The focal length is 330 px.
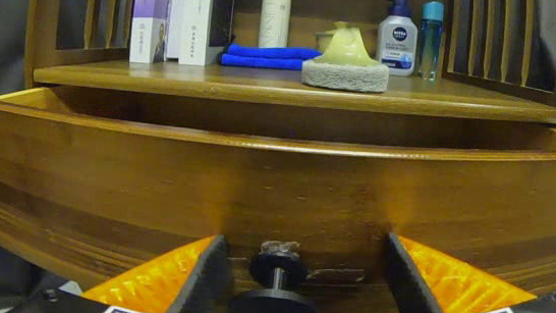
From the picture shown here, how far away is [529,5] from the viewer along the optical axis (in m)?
0.270

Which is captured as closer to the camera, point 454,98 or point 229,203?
point 229,203

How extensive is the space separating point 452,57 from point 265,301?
572mm

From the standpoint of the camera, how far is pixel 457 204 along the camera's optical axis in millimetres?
137

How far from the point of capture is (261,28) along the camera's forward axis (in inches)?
18.18

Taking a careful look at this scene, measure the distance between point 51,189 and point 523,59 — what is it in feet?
1.539

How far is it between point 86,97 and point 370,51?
0.466 m

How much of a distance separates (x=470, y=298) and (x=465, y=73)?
1.602ft

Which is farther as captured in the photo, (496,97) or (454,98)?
(496,97)

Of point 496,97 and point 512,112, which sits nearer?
point 512,112

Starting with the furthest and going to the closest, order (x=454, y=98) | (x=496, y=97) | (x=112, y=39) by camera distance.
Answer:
1. (x=112, y=39)
2. (x=496, y=97)
3. (x=454, y=98)

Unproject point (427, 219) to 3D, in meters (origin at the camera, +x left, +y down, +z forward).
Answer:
(-0.067, 0.036, 0.141)

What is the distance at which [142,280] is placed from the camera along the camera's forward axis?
0.111 m

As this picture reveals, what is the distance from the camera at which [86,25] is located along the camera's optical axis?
32.6 centimetres

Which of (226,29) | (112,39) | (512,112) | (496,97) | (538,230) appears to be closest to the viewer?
(538,230)

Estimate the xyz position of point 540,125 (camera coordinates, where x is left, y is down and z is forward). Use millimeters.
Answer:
(-246, -23, 243)

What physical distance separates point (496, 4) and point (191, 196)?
18.78 inches

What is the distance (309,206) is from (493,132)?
271 mm

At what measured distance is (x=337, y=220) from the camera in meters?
0.145

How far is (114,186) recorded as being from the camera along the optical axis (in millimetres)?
151

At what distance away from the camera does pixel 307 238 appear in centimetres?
14.9

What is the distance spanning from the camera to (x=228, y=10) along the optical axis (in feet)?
1.554

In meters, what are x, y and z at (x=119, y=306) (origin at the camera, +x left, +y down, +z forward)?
(0.053, 0.059, 0.091)
